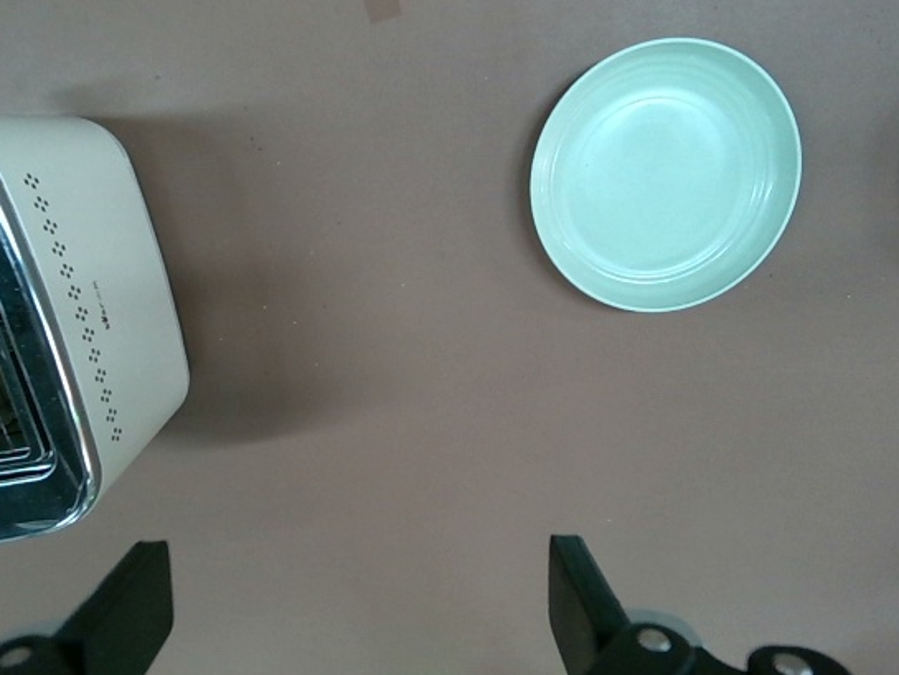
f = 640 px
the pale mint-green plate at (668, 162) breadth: 199 mm.
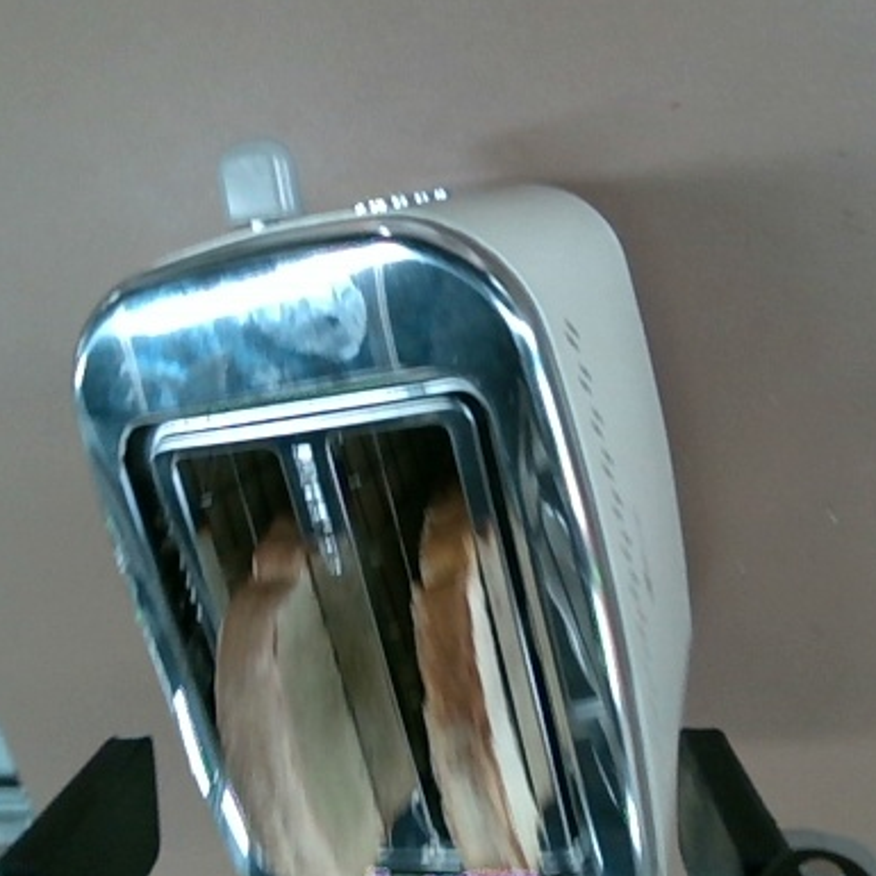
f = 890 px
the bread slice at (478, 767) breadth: 20 mm.
